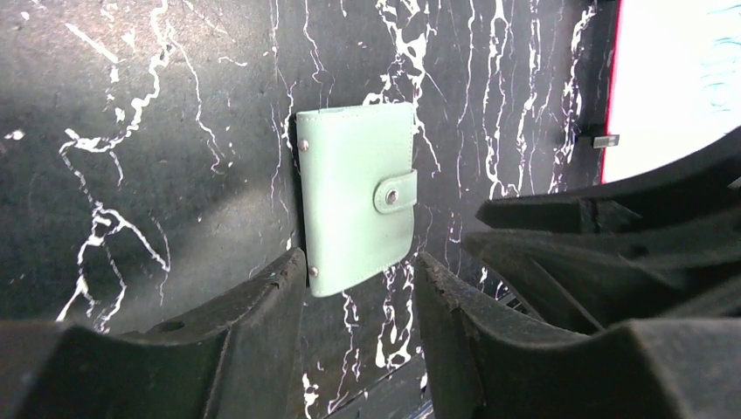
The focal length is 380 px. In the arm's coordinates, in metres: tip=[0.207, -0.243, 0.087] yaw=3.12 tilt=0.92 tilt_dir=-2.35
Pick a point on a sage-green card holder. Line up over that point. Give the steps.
Sage-green card holder: at (358, 175)
Spot straight below the gripper: (269, 220)
Offset right in the image ≈ 0.047 m
Offset up in the image ≈ 0.022 m
Image right, in the arm's axes = (cos(yaw), sin(yaw)) = (cos(3.12), sin(3.12)) = (-1.000, 0.022)
Image up, in the arm's axes = (-sin(yaw), cos(yaw)) = (-0.022, -1.000)
Move = offset right * image right + offset up * image up = 0.047 * (-1.000, 0.022) + 0.022 * (-0.022, -1.000) = (-0.047, -0.021) m
Goal = tip + move = (0.207, -0.243) + (-0.047, -0.021) = (0.160, -0.264) m
Length of the move = sqrt((-0.047)^2 + (-0.021)^2) = 0.051 m
Lined up before the move (within 0.02 m)? 0.051 >= 0.02, so no
